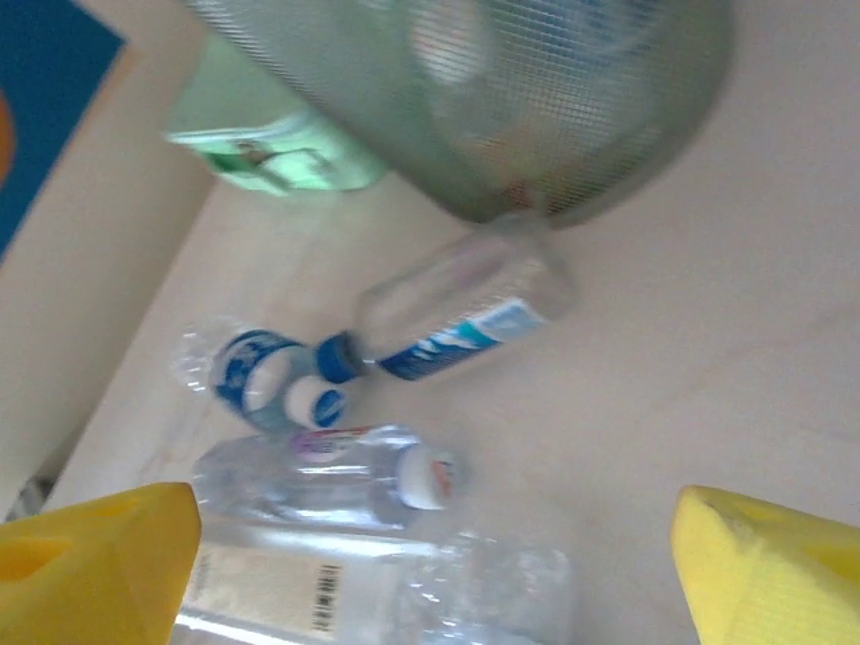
| axial distance tip to the plastic bottle at x=261, y=372 | 211 mm |
| the plastic bottle at x=261, y=372 left/right of gripper | left |
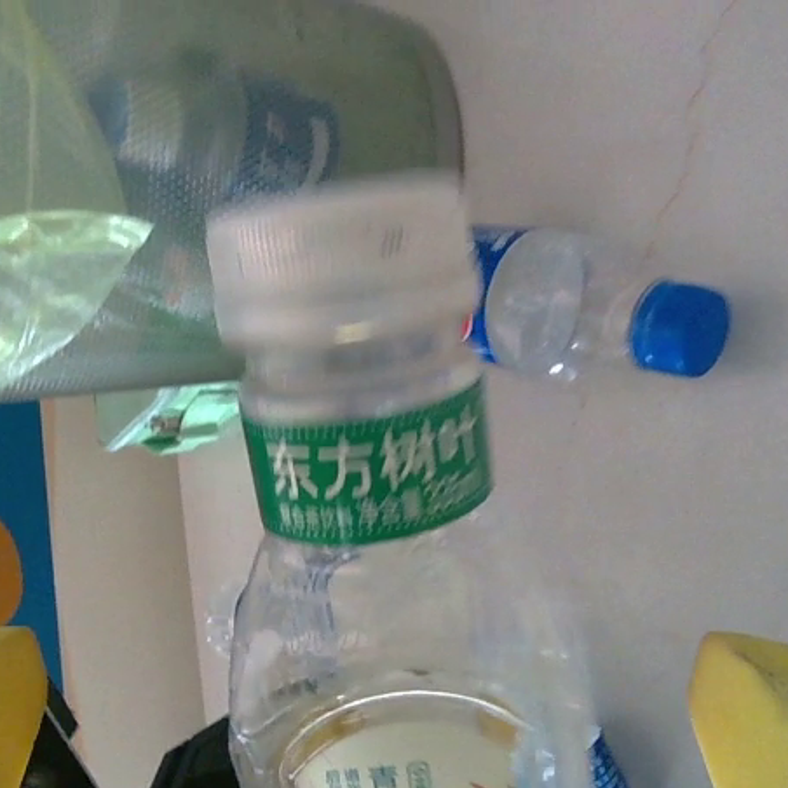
| axial distance tip to the bottle at x=572, y=304 | 160 mm |
| the bottle at x=572, y=304 left/right of gripper | right |
